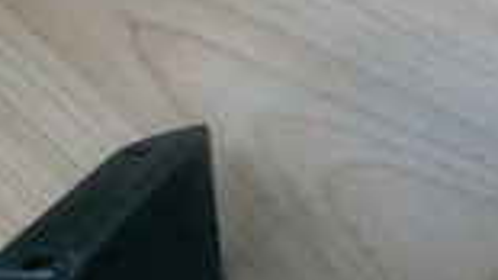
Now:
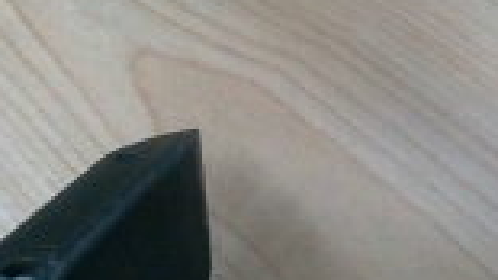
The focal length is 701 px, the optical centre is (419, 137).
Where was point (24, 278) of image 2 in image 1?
on the gripper
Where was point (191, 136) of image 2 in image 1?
on the gripper
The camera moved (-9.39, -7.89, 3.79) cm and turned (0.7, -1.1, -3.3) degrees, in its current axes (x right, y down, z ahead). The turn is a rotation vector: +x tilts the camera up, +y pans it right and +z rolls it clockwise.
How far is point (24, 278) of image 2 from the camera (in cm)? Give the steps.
In image 1: it moves with the camera, so can't triangulate
Depth ≈ 5.8 cm
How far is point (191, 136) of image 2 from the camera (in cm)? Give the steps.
In image 1: it moves with the camera, so can't triangulate
Depth ≈ 8.6 cm
